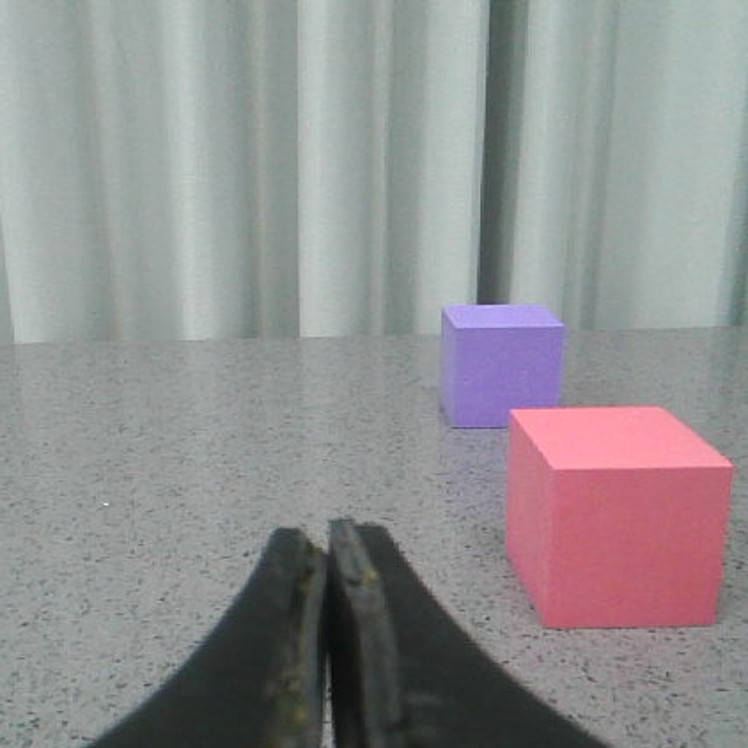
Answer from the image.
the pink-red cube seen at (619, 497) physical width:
80 millimetres
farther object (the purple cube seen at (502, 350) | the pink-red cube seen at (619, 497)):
the purple cube
